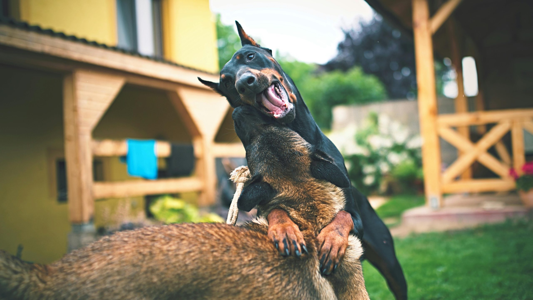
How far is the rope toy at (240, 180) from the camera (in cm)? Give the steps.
Opposite edges: (239, 166), (234, 225)
True span ≈ 30.8 cm
Span in the image = sqrt((239 - 234)^2 + (225 - 166)^2) = 59 px
Focal length ≈ 400 px
Depth = focal length * true span / span in the image = 400 * 30.8 / 59 = 208.8 cm
